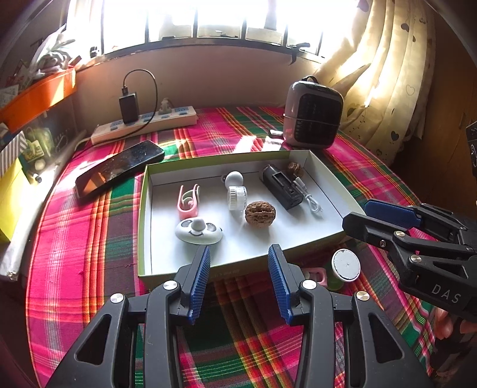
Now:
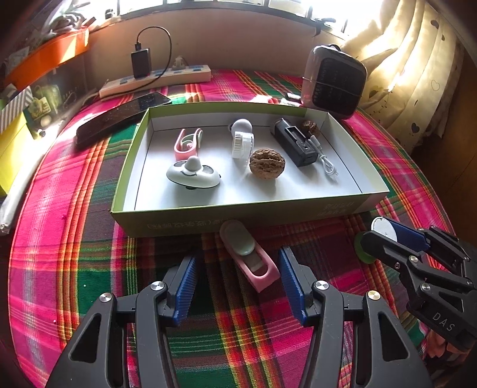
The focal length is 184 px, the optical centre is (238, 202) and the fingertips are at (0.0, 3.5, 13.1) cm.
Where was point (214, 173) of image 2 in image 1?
[217, 230]
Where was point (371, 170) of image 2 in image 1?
[352, 201]
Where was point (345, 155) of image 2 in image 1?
[328, 189]
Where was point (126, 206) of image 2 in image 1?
[146, 266]
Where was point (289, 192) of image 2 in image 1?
[281, 236]
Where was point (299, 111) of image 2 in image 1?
[283, 154]
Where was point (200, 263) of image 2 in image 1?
[216, 306]
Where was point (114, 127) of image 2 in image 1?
[113, 181]
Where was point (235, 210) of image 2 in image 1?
[241, 265]
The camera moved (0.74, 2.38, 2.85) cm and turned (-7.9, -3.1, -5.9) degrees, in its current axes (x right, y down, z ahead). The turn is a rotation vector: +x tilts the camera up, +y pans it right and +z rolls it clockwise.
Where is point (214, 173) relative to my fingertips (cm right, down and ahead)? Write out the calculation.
Match in image 1: (217, 230)
Lens distortion: small
Without the rotation = (217, 230) rotated by (7.9, 3.1, 5.9) degrees = (226, 203)
Parallax in y = 203 - 173 = 30 px
Pixels from centre = 203 - 202 = 1 px
Depth = (focal length · move down - pixels from centre · move ahead) / parallax = (184 · 2.38 - 1 · 2.85) / 30 = (437.92 - 2.85) / 30 = 435.07 / 30 = 14.5 cm
Right of the camera = (x - centre x) · depth / focal length = (214 - 238) · 14.5 / 184 = -1.9 cm
Down from the camera = (y - centre y) · depth / focal length = (173 - 202) · 14.5 / 184 = -2.3 cm
Offset = (right, down, depth) - fingertips = (-1.9, -2.3, 14.5) - (0.0, 3.5, 13.1) = (-1.9, -5.8, 1.4) cm
If I closed now, would that point be between the fingertips? no
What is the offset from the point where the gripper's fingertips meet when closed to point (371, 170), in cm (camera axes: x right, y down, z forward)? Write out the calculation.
Match in image 1: (352, 201)
Lens distortion: too large to triangulate
Estimated depth ≈ 16.2 cm
Right of the camera ≈ 14.6 cm
Down from the camera ≈ -3.5 cm
Offset = (right, down, depth) - fingertips = (14.6, -3.5, 16.2) - (0.0, 3.5, 13.1) = (14.6, -7.0, 3.1) cm
If I closed now, would that point be between the fingertips? no
